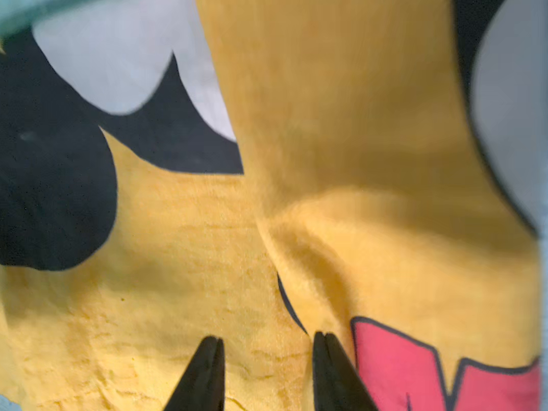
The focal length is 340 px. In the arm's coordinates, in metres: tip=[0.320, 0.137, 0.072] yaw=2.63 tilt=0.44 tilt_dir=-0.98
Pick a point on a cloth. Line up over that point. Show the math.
Cloth: pixel (332, 224)
Going straight down, the gripper lands at: (308, 260)
Gap right in the image: about 0.009 m
Gap up in the image: about 0.015 m
Image right, in the arm's axes = (cos(yaw), sin(yaw)) = (cos(2.63), sin(2.63)) = (-0.872, 0.490)
Image up, in the arm's axes = (-sin(yaw), cos(yaw)) = (-0.490, -0.872)
Move = gap right * image right + gap up * image up = 0.009 * (-0.872, 0.490) + 0.015 * (-0.490, -0.872) = (-0.015, -0.009) m
New position = tip + move = (0.320, 0.137) + (-0.015, -0.009) = (0.305, 0.128) m
Length of the move = sqrt((-0.015)^2 + (-0.009)^2) = 0.017 m
Lined up to begin with (within 0.02 m)? 0.017 < 0.02, so yes
